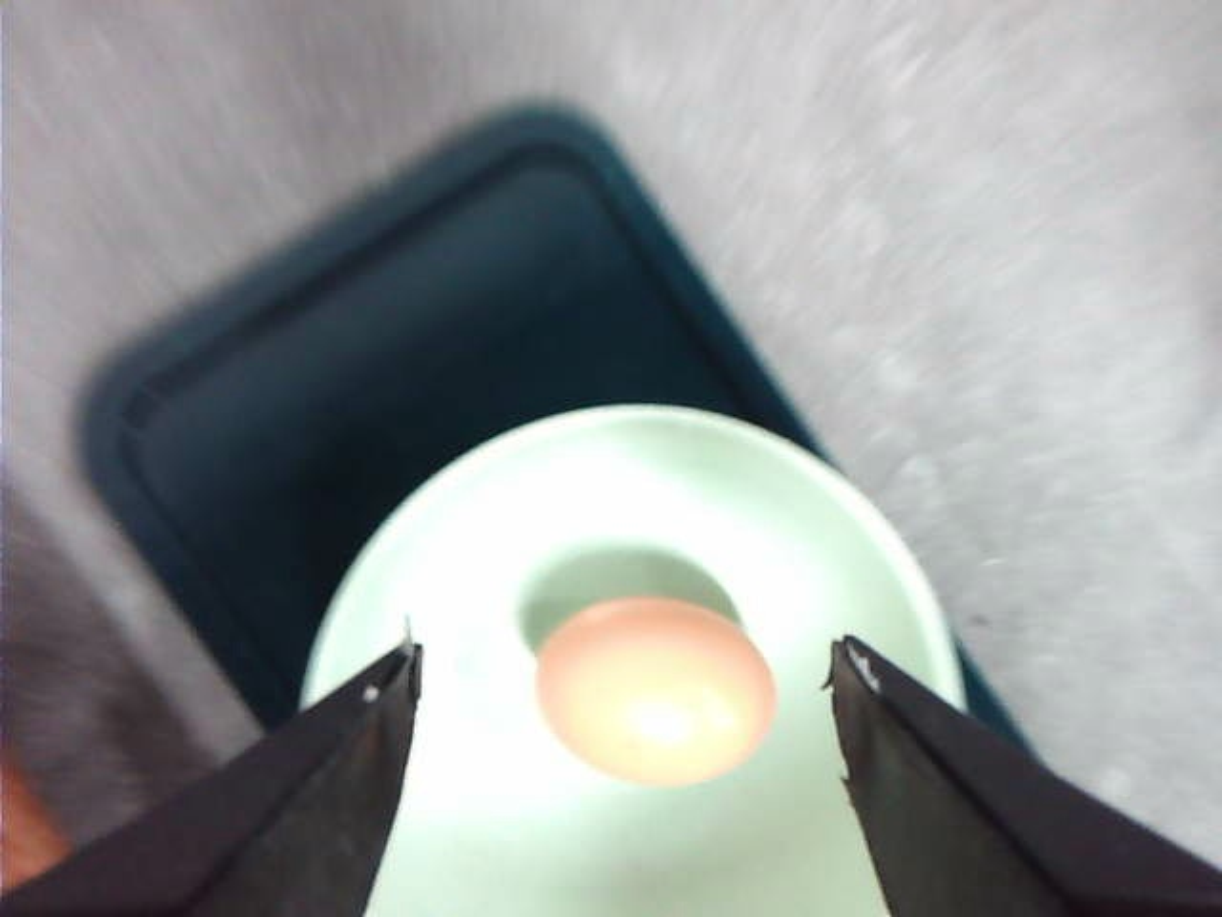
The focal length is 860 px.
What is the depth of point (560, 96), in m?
0.248
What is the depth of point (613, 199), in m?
0.242
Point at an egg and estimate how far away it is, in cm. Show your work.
Pixel: (655, 688)
Opposite edges: (537, 690), (774, 690)
Span in pixels = 774 − 537 = 237 px
Actual span ≈ 6.1 cm
Distance = focal length × actual span ÷ span in pixels = 860 × 6.1 ÷ 237 = 22.1 cm
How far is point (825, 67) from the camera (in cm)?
25.7
